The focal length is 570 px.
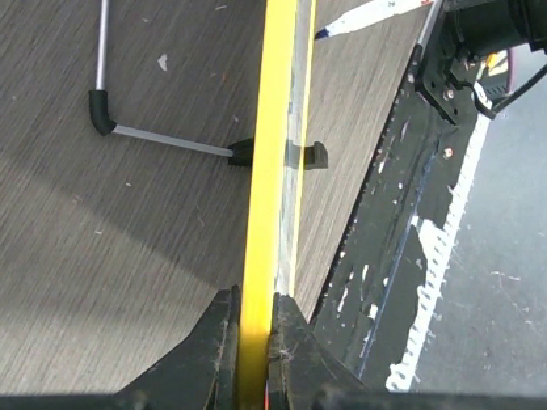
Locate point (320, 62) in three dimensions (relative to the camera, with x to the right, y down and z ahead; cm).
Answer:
(3.7, -11.1, 45.2)

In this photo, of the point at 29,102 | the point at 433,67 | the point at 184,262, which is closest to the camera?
the point at 29,102

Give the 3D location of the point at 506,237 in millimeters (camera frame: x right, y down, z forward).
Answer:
(247, 35, 606)

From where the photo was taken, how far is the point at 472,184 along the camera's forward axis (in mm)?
572

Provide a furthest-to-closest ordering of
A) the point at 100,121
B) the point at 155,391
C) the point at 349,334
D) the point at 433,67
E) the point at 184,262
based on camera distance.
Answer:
the point at 433,67, the point at 349,334, the point at 184,262, the point at 100,121, the point at 155,391

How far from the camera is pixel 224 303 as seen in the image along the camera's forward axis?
0.128 m

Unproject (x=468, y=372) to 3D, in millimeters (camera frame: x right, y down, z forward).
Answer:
(189, 163, 543)

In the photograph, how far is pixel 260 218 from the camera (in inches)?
4.50

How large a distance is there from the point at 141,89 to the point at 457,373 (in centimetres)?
38.9

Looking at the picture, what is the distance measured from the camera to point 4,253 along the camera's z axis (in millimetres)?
290

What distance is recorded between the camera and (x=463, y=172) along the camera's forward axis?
0.563 m

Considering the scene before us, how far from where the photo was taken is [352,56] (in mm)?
477

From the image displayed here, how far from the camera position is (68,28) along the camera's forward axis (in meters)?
0.323

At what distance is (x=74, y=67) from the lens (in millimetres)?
323

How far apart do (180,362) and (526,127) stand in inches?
25.28

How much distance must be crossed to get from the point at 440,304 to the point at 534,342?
181 millimetres

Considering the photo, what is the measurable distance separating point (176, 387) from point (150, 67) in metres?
0.301

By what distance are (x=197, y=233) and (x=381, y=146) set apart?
0.201 metres

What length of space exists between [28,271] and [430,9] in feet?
1.437

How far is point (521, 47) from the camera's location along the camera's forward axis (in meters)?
0.657

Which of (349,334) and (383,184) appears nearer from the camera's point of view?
(349,334)

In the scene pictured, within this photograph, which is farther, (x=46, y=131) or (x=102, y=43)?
(x=102, y=43)

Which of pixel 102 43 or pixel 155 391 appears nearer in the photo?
pixel 155 391
